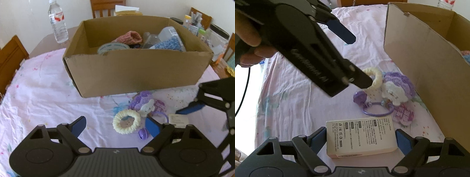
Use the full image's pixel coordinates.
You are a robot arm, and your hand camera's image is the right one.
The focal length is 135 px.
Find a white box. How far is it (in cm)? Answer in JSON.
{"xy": [360, 135], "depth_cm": 13.0}
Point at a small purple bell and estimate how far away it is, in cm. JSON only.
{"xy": [359, 97], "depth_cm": 18.7}
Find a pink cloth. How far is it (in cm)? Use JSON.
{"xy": [293, 101], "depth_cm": 19.6}
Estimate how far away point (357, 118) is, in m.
0.183
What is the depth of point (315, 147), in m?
0.104
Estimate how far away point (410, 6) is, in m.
0.204
